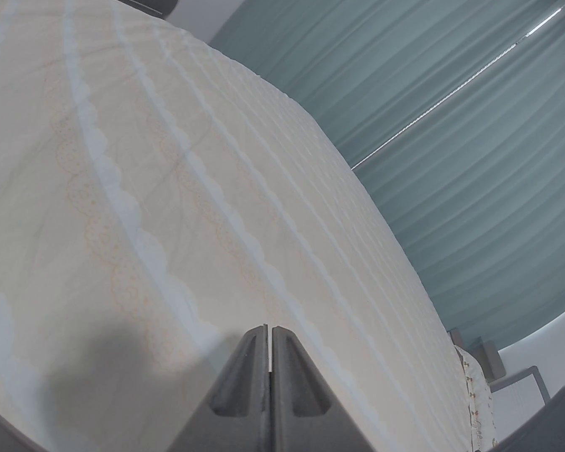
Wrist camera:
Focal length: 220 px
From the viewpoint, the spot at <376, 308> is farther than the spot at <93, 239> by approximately 23.1 cm.
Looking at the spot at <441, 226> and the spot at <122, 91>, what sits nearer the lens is the spot at <122, 91>.
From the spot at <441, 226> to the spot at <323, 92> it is 114.2 cm.
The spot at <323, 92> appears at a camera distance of 132.6 cm.
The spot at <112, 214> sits 9.6 cm from the camera.
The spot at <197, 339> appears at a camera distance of 10.0 cm.
